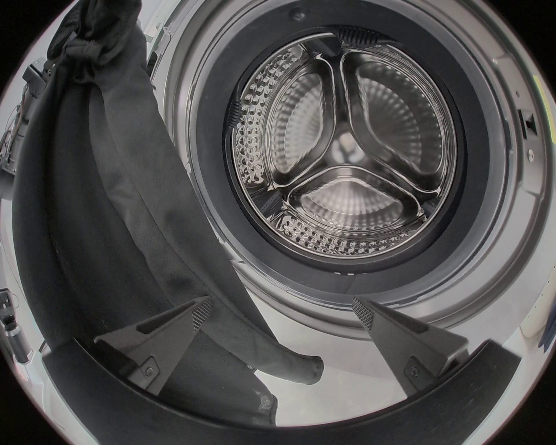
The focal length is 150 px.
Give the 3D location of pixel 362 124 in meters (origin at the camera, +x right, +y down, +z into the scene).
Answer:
(0.189, -0.219, 0.274)

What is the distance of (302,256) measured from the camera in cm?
24.3

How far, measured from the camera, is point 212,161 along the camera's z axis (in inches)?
7.90

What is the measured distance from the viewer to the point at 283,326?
271 millimetres

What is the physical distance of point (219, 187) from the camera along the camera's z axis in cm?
21.8

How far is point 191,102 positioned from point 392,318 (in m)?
0.262

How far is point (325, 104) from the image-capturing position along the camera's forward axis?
296mm

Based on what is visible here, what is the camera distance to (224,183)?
0.748ft

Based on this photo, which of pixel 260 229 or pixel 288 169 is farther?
pixel 288 169

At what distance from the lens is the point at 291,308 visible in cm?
22.7

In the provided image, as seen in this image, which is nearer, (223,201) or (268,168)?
(223,201)

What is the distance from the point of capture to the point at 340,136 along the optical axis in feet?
1.013

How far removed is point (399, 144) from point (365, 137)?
83 mm

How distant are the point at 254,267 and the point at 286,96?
16.94 inches

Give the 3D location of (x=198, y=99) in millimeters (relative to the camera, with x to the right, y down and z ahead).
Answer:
(-90, -138, 128)

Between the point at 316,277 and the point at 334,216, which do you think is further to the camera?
the point at 334,216

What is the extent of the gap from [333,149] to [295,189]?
6.91 inches

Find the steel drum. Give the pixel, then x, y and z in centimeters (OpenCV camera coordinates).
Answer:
[347, 151], at (16.6, -17.0, 32.1)

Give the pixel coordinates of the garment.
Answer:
(115,202)
